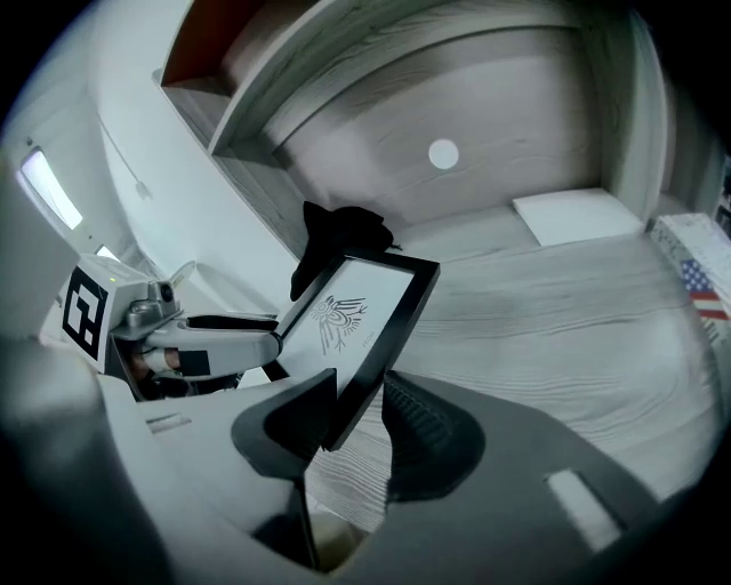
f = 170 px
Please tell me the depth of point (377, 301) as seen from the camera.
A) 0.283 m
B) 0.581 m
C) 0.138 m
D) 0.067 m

C)

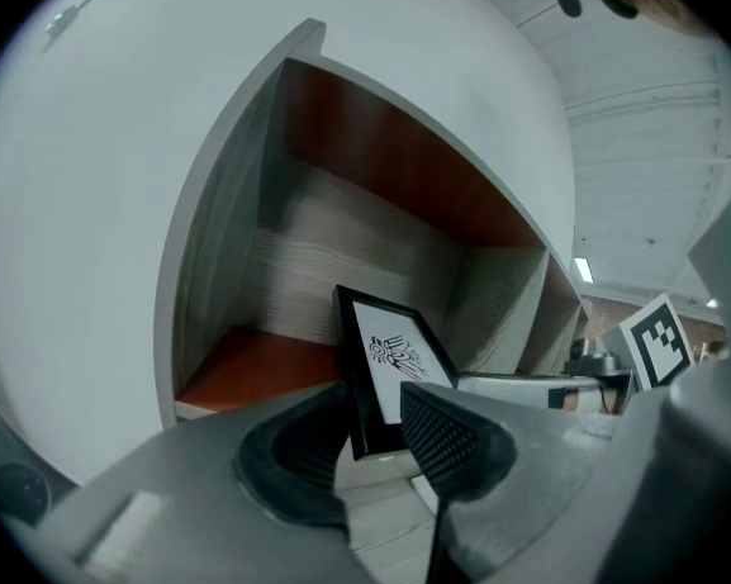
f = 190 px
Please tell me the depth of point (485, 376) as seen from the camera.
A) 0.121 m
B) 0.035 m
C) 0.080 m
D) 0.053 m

A)

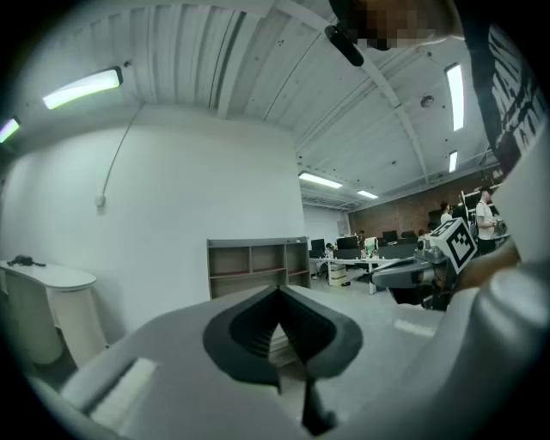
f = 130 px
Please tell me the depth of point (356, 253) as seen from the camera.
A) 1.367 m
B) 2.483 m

B)

